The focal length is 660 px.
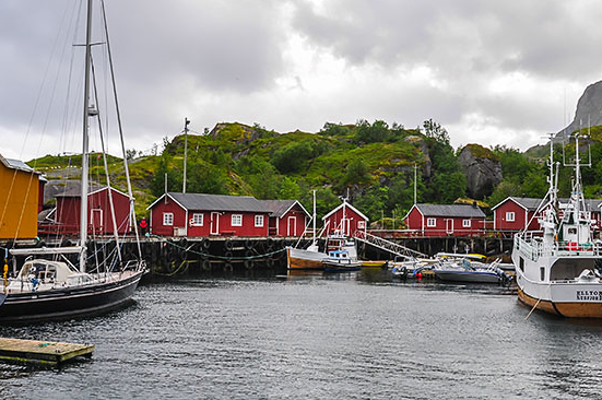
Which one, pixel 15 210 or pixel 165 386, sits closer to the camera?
pixel 165 386

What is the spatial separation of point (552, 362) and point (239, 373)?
10544 millimetres

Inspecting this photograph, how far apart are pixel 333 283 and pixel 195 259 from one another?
61.7 feet

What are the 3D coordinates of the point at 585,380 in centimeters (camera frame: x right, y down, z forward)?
(857, 545, 1967)

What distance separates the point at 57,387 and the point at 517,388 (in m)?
12.7

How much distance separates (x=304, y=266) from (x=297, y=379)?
1706 inches

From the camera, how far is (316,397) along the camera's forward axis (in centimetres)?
1783

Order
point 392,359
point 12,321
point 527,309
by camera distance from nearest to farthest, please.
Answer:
point 392,359 < point 12,321 < point 527,309

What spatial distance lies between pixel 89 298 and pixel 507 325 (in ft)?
64.6

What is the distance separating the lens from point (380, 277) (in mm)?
57775

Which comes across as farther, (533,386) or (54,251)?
(54,251)

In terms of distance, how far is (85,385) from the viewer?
18.8 meters

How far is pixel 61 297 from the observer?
1199 inches

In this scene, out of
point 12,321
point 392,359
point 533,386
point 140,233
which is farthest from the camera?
point 140,233

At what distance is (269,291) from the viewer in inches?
1752

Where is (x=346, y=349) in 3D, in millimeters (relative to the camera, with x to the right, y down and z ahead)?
(1707, 5473, 24439)

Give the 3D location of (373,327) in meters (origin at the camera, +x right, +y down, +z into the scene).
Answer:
(3.23, 5.66, 29.49)

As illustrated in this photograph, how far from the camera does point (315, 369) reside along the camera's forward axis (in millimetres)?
21061

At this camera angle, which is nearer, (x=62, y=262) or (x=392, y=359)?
(x=392, y=359)

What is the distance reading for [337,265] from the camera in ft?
208

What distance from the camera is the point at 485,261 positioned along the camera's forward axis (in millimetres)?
69537

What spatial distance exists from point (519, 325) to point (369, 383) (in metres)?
13.7

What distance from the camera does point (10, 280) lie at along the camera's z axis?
3013cm
